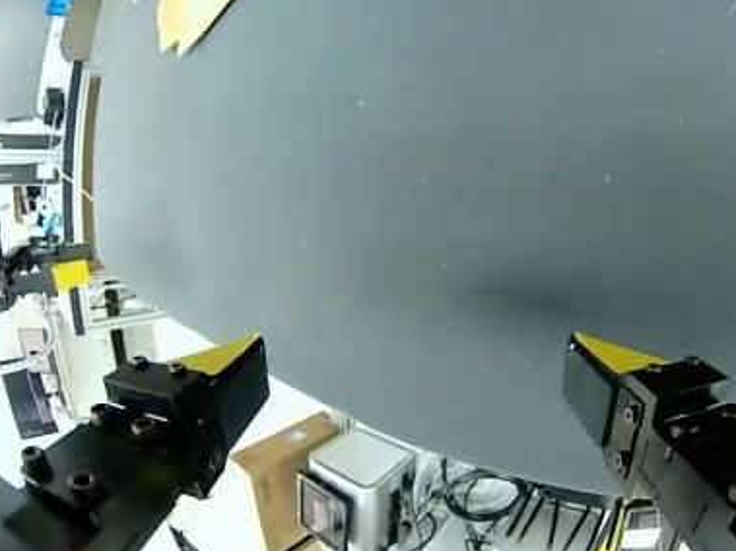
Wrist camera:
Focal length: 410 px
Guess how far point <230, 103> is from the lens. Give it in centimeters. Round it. The camera is 33 centimeters from point <230, 103>.
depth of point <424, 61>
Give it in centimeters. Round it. That's 21 centimeters.
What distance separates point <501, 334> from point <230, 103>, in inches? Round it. 12 inches or so.
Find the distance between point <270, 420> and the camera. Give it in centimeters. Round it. 172 centimeters from the camera.
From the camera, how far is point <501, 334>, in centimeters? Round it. 21 centimeters from the camera.
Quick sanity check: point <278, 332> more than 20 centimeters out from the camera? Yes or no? yes
